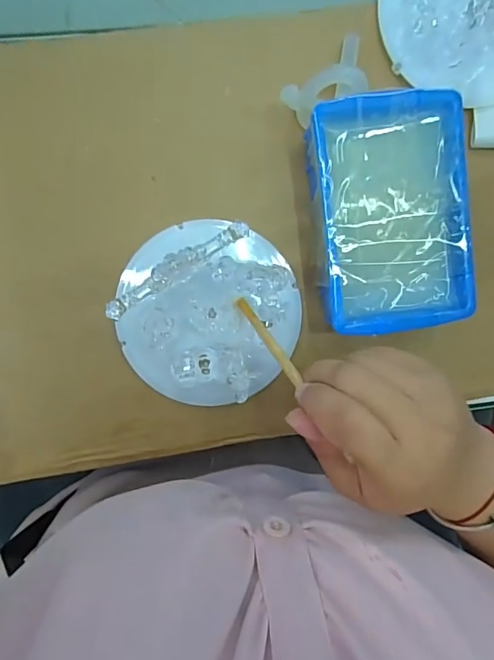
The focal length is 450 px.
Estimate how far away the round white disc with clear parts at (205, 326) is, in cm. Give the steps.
Edges: (105, 312), (302, 312)
Real size ≈ 13.9 cm
Size in pixels = 302 - 105 = 197 px
Depth = focal length · real size / size in pixels = 450 · 13.9 / 197 = 31.8 cm
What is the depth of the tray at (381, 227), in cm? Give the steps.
Edges: (380, 91), (400, 332)
Real size ≈ 16.4 cm
Size in pixels = √((400 - 380)² + (332 - 91)²) = 242 px
Depth = focal length · real size / size in pixels = 450 · 16.4 / 242 = 30.5 cm
